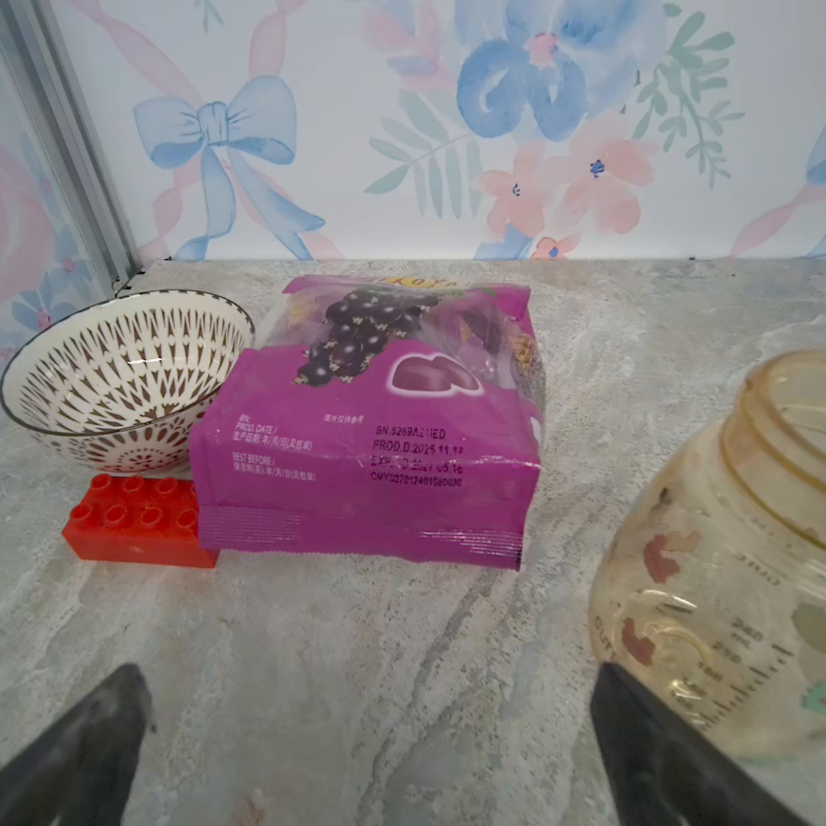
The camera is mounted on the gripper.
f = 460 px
The lateral offset of the jar from the gripper fingertips is 98 mm right.
In image space, the end effector points at the jar after moving up.
The range from the camera to the jar is 105 mm.
The approach-axis offset between the TCP and the purple snack packet is 83 mm.
